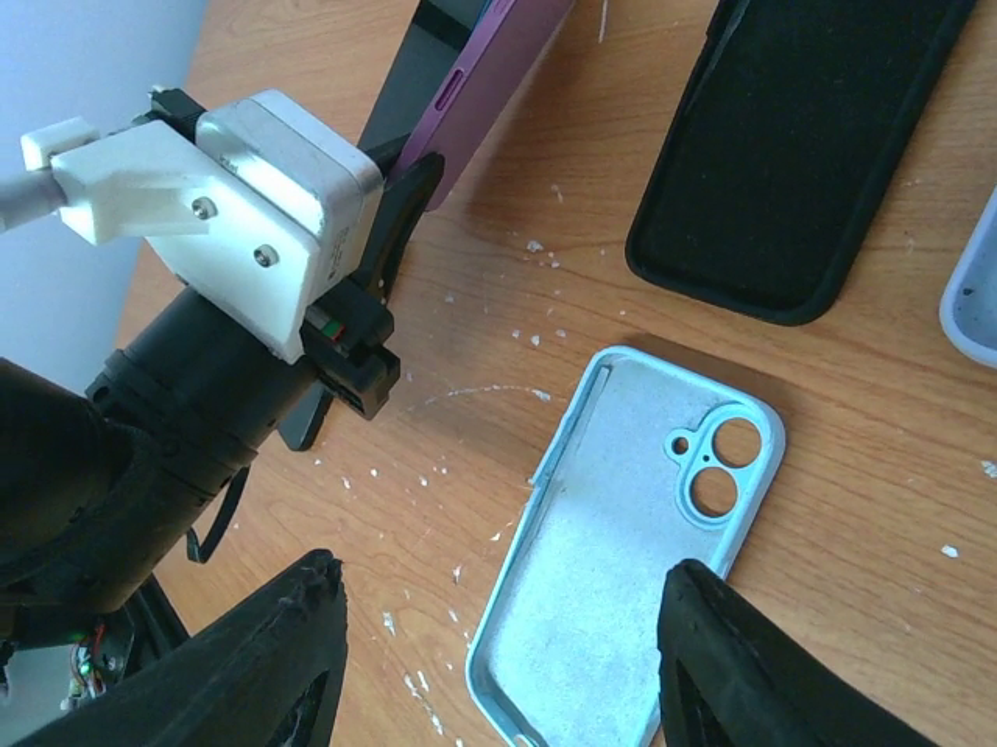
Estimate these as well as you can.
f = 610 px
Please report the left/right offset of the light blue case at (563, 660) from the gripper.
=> 2.1 cm right
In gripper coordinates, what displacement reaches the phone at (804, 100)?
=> 9.6 cm right, then 6.0 cm up, then 14.6 cm forward
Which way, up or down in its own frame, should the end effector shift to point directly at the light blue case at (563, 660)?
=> down
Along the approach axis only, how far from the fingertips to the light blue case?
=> 7.9 cm
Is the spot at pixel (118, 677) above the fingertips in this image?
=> no
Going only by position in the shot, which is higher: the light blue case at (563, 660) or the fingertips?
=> the fingertips
